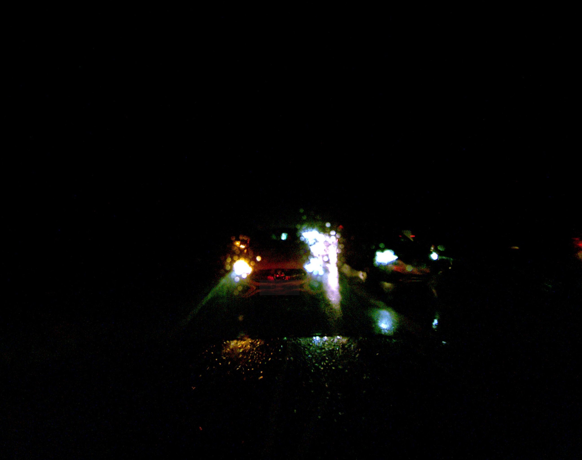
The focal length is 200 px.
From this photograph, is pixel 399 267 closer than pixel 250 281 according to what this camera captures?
No

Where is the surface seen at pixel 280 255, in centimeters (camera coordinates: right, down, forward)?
(-26, 54, 469)

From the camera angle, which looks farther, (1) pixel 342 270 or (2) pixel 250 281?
(1) pixel 342 270

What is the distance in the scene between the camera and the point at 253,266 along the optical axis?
4.08m

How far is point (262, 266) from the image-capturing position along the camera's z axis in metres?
4.01

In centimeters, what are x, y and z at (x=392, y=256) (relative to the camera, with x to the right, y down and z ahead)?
(244, 59, 497)

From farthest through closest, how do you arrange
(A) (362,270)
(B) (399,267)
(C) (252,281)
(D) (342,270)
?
1. (D) (342,270)
2. (A) (362,270)
3. (B) (399,267)
4. (C) (252,281)

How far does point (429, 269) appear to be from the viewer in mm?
4807

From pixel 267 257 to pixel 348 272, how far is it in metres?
3.89

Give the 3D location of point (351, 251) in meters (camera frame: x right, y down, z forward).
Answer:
(1.90, 0.60, 6.56)

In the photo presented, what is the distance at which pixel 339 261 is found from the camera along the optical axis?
802 centimetres

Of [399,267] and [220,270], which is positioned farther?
[220,270]

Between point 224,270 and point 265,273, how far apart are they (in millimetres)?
4252

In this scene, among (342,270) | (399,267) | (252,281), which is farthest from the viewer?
(342,270)

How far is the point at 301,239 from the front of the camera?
5528 mm

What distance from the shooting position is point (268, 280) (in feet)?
12.2

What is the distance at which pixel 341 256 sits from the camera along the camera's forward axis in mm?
7505

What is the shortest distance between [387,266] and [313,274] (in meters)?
2.02

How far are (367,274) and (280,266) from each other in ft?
9.11

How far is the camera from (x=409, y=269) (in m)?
4.73

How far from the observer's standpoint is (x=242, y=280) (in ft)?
13.1

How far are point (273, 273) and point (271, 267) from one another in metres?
0.17

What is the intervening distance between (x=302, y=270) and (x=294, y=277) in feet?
0.74
